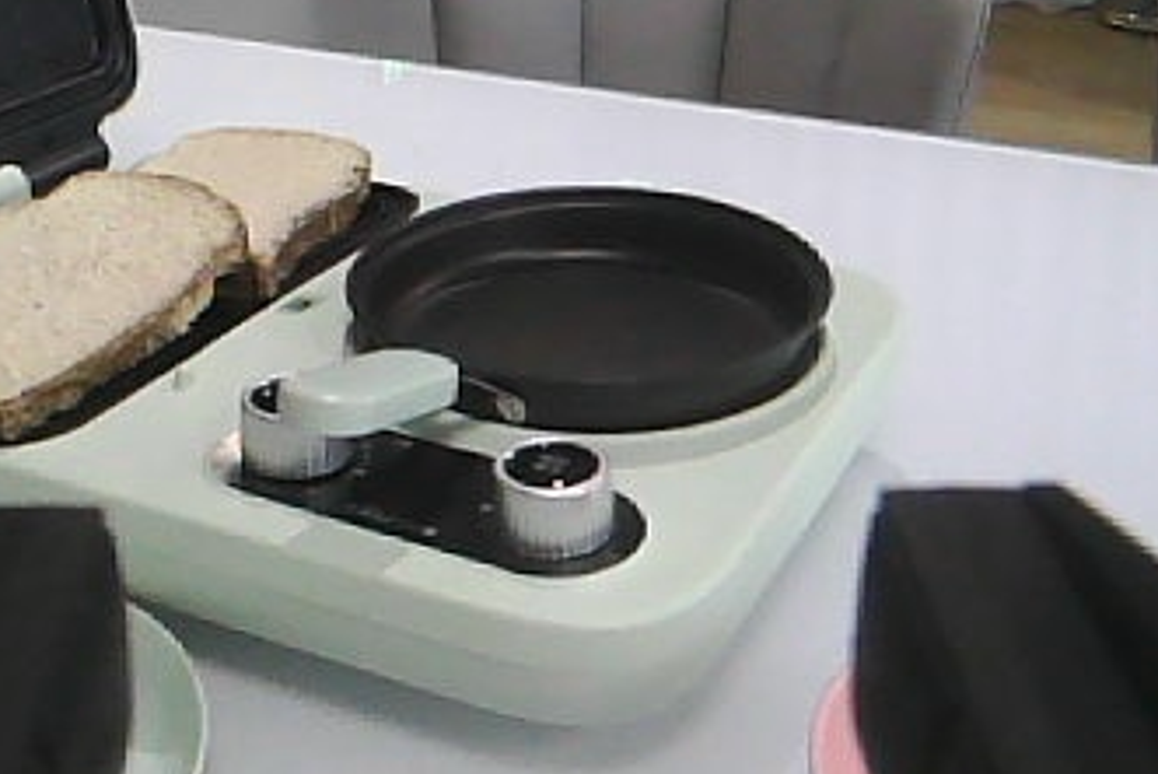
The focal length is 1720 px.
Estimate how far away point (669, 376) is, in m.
0.516
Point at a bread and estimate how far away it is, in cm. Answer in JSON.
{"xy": [54, 295], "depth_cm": 58.3}
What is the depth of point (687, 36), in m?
1.506
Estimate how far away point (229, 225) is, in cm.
61.2
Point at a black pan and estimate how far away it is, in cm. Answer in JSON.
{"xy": [620, 306], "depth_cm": 61.8}
